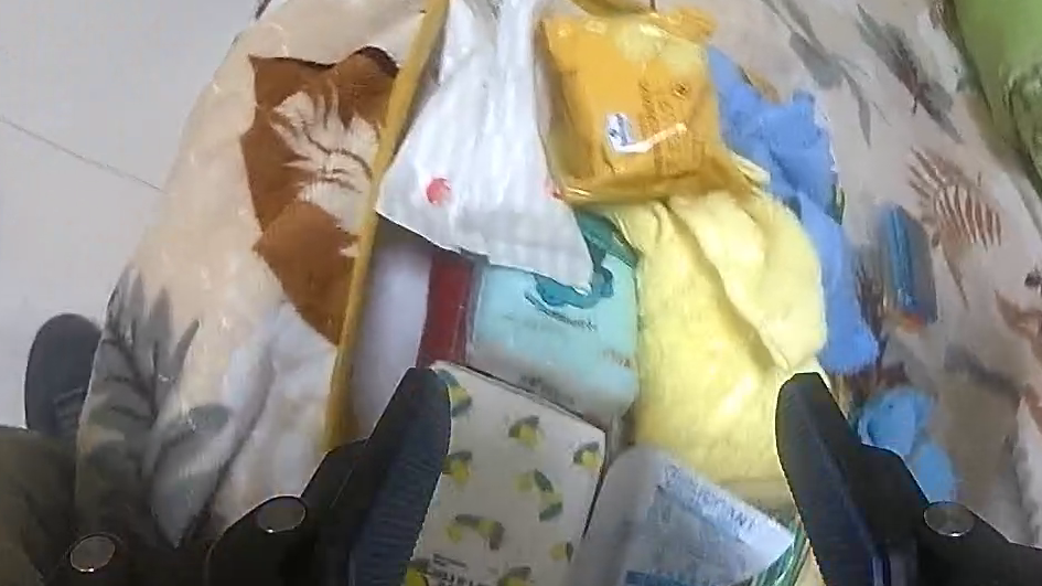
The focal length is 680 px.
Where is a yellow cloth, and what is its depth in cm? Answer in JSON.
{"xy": [731, 316], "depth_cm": 21.1}
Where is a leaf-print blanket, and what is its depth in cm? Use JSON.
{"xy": [223, 336], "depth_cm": 17.5}
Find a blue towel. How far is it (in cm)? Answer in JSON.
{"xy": [897, 415], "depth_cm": 29.3}
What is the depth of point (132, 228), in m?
0.540
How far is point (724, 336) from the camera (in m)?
0.210
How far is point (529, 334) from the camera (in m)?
0.190
